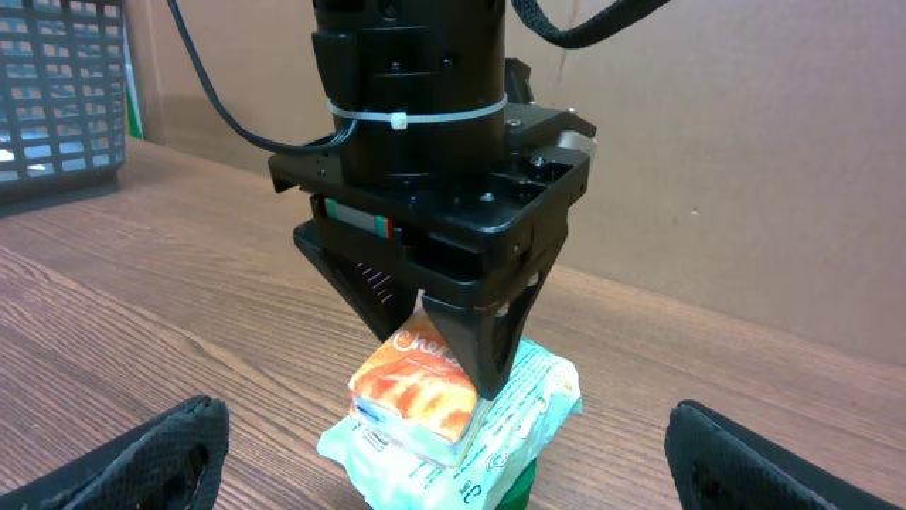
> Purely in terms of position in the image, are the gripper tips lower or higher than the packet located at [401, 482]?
higher
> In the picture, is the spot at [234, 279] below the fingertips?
no
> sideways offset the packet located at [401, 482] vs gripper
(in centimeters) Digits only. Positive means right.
-1.9
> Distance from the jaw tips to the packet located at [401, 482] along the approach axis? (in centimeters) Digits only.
5.7
